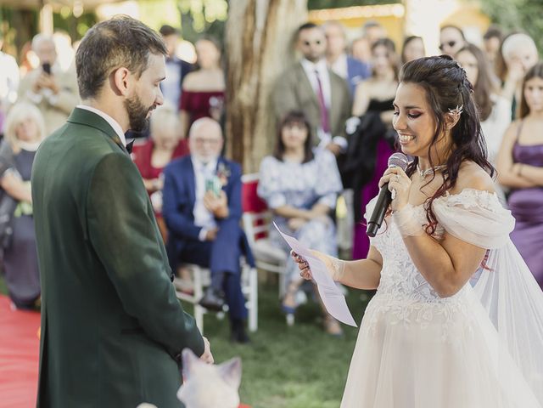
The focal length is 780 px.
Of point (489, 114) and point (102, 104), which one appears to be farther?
point (489, 114)

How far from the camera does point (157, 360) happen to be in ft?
7.17

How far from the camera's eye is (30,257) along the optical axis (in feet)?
20.8

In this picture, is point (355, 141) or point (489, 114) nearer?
point (489, 114)

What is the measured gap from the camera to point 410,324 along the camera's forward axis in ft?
8.64

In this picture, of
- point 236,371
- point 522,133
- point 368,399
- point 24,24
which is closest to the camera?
point 236,371

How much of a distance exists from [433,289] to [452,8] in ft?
50.4

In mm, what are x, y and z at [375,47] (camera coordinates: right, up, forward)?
(938, 1413, 7066)

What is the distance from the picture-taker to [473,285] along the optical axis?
3.12 metres

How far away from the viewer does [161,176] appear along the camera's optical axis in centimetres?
641

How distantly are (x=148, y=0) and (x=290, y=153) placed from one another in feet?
62.3

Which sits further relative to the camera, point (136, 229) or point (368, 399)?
point (368, 399)

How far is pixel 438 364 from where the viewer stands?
259 centimetres

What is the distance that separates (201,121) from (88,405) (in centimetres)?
392

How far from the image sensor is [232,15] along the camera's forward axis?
7418 millimetres

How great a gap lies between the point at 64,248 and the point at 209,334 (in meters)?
3.92

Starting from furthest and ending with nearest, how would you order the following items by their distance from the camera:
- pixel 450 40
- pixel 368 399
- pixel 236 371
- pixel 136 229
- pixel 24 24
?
pixel 24 24
pixel 450 40
pixel 368 399
pixel 136 229
pixel 236 371

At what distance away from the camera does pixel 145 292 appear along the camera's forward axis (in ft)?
6.77

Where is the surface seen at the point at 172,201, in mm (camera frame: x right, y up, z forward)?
(-737, 16, 5840)

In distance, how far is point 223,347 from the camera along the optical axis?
220 inches

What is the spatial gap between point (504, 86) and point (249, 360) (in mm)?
3151

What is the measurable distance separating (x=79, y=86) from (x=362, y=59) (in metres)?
8.01

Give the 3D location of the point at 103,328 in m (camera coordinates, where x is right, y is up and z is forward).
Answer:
(-0.45, -0.34, 2.11)
